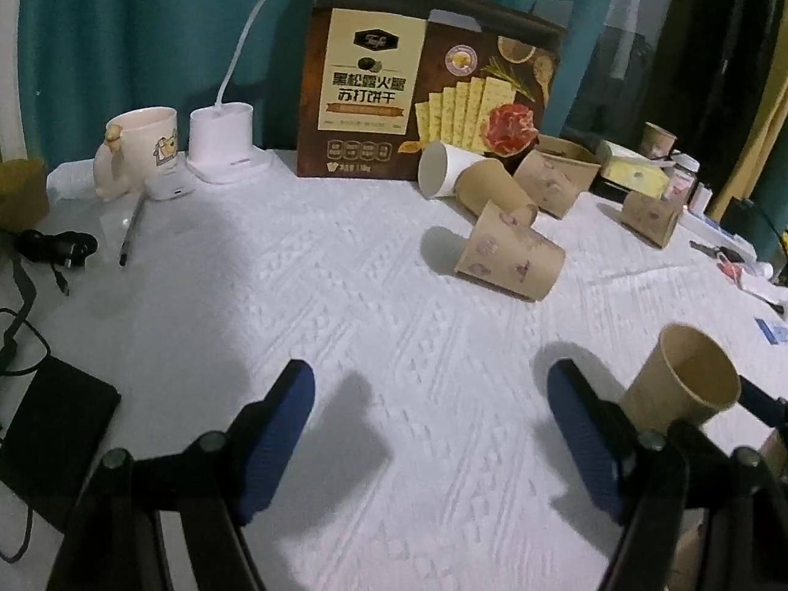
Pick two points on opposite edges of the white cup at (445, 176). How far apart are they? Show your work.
Physical size ≈ 6.2 cm
Edge pixels: (439, 196), (456, 147)
Apparent size = √((456 − 439)² + (196 − 147)²) = 52 px
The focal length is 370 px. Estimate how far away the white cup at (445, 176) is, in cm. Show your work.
Distance = focal length × physical size / apparent size = 370 × 6.2 / 52 = 44.1 cm
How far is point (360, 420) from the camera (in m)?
0.21
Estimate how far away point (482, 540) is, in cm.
15.9
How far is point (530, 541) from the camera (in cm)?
16.1
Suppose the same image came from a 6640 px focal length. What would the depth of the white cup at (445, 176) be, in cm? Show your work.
Distance = focal length × physical size / apparent size = 6640 × 6.2 / 52 = 791.7 cm
